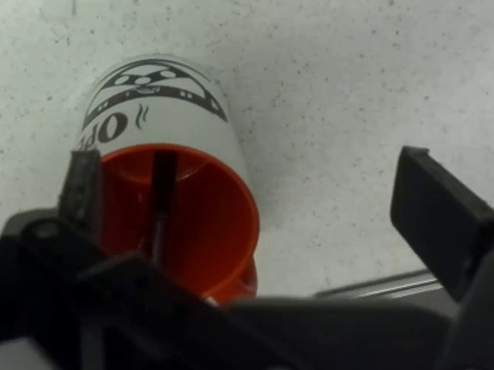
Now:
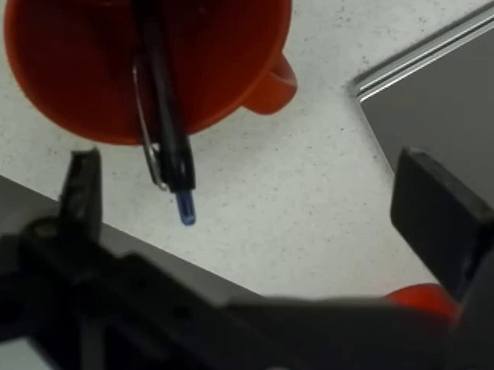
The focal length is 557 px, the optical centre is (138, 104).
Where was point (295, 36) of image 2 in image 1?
[274, 245]
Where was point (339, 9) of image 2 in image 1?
[313, 235]
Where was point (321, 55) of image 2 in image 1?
[292, 266]
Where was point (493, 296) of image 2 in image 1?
on the gripper
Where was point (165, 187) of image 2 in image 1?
hidden
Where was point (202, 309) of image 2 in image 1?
on the gripper
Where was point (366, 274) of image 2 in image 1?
out of view
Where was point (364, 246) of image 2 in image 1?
out of view
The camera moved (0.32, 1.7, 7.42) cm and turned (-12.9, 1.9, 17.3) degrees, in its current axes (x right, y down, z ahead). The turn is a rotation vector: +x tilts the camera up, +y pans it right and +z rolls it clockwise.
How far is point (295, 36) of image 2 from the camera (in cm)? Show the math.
Match in image 1: (274, 245)
Lens distortion: small
With the camera's turn undone = (274, 245) rotated by (12.9, -1.9, -17.3) degrees = (268, 76)
Disparity in y = 76 - 36 = 40 px
Pixels from centre = 76 - 104 = -28 px
Depth = (focal length * move down - pixels from centre * move ahead) / disparity = (557 * 1.7 - (-28) * 7.42) / 40 = (946.9 - (-207.76)) / 40 = 1154.66 / 40 = 28.9 cm
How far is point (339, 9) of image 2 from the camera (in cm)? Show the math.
Match in image 1: (313, 235)
Lens distortion: small
With the camera's turn undone = (313, 235) rotated by (12.9, -1.9, -17.3) degrees = (302, 55)
Disparity in y = 55 - 9 = 46 px
Pixels from centre = 55 - 104 = -49 px
Depth = (focal length * move down - pixels from centre * move ahead) / disparity = (557 * 1.7 - (-49) * 7.42) / 46 = (946.9 - (-363.58)) / 46 = 1310.48 / 46 = 28.5 cm
